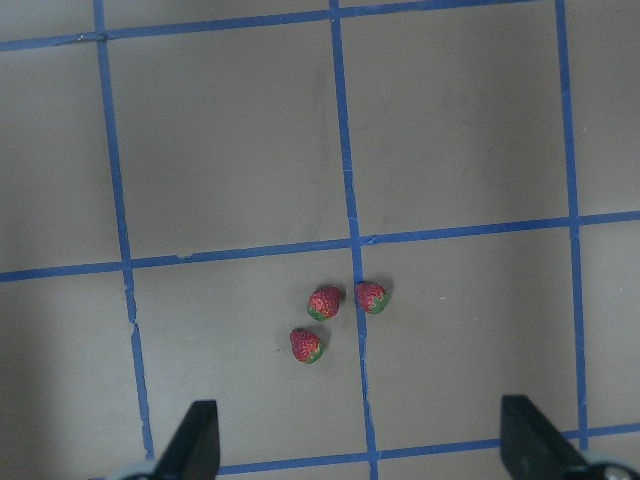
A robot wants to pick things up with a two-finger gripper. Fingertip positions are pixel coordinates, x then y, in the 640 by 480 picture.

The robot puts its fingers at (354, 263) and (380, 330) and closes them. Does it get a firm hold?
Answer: Yes

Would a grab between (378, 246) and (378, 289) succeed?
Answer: No

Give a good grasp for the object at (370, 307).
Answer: [[352, 310], [392, 282]]

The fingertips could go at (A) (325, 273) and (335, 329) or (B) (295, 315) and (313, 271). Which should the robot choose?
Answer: A

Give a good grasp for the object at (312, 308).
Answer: [[296, 304], [349, 299]]

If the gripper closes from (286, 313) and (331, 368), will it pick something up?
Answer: Yes

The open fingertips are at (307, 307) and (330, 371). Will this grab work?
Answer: No

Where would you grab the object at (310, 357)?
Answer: [[281, 342], [332, 344]]

